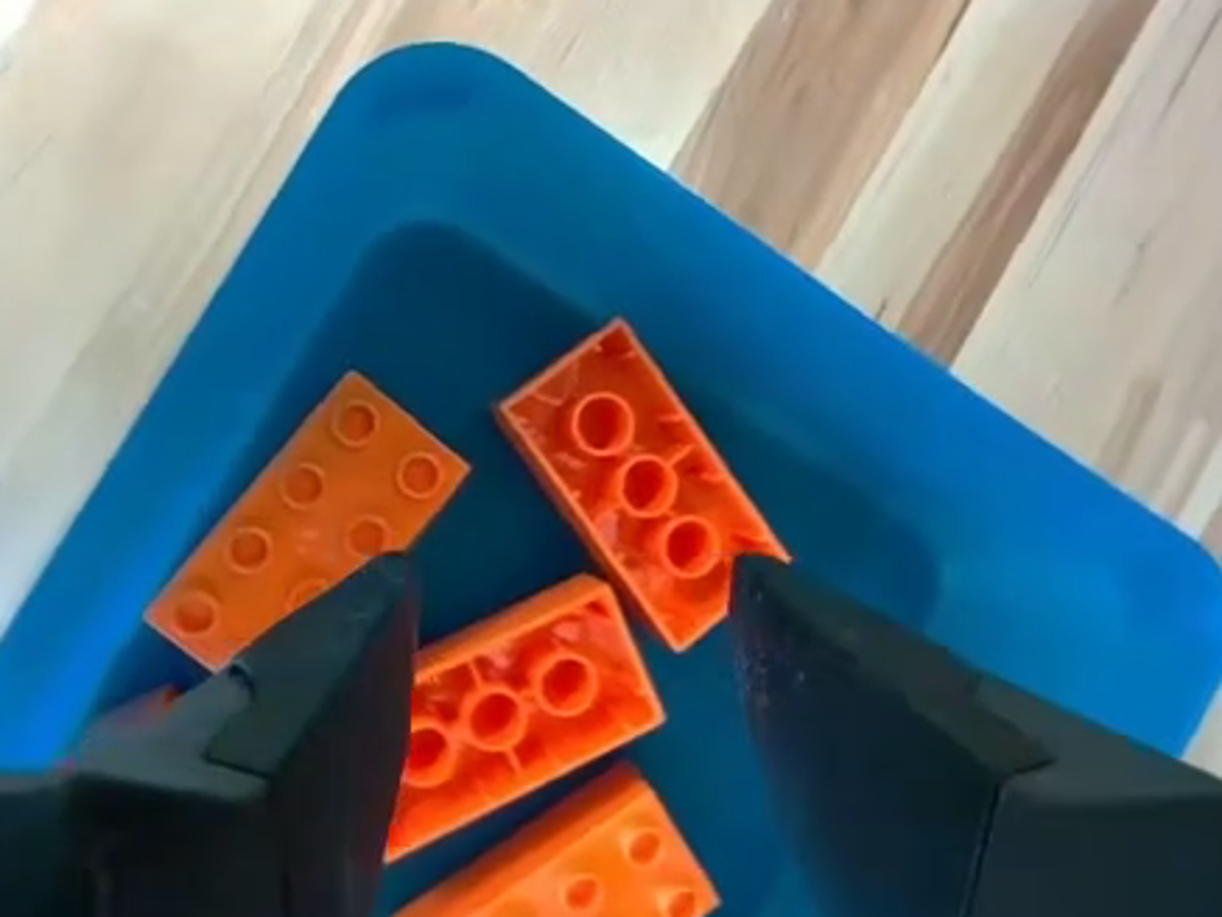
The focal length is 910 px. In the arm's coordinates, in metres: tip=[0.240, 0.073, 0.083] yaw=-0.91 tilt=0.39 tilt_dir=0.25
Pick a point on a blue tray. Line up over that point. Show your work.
Blue tray: pixel (443, 138)
Going straight down, the gripper lands at: (486, 530)
Offset right in the image ≈ -0.013 m
Offset up in the image ≈ 0.073 m
Image right, in the arm's axes = (cos(yaw), sin(yaw)) = (cos(-0.91), sin(-0.91)) = (0.614, -0.790)
Image up, in the arm's axes = (-sin(yaw), cos(yaw)) = (0.790, 0.614)
Move = offset right × image right + offset up × image up = -0.013 × (0.614, -0.790) + 0.073 × (0.790, 0.614) = (0.050, 0.055) m
Target = tip + move = (0.240, 0.073) + (0.050, 0.055) = (0.290, 0.128) m
Distance to move = √(0.050² + 0.055²) = 0.074 m
Lined up to begin with (within 0.02 m)? 0.074 ≥ 0.02, so no
